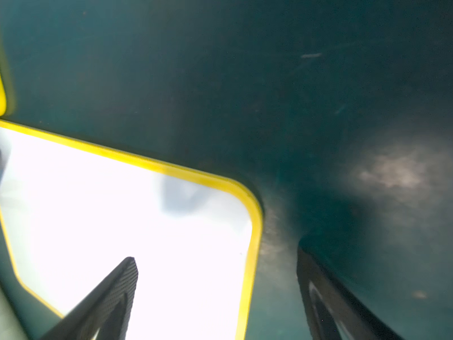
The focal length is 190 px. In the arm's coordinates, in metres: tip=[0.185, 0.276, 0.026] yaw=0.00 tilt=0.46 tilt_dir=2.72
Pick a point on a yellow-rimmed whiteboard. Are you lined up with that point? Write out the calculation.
Yellow-rimmed whiteboard: pixel (94, 204)
Where the gripper would land: (226, 245)
Error right in the image ≈ -0.111 m
Error up in the image ≈ 0.001 m
Image right, in the arm's axes = (cos(yaw), sin(yaw)) = (cos(0.00), sin(0.00)) = (1.000, 0.000)
Image up, in the arm's axes = (-sin(yaw), cos(yaw)) = (0.000, 1.000)
Move = error right × image right + error up × image up = -0.111 × (1.000, 0.000) + 0.001 × (0.000, 1.000) = (-0.111, 0.001) m
Target = tip + move = (0.185, 0.276) + (-0.111, 0.001) = (0.074, 0.277) m
Distance to move = √((-0.111)² + 0.001²) = 0.111 m
Lined up (within 0.02 m)? 0.111 ≥ 0.02, so no
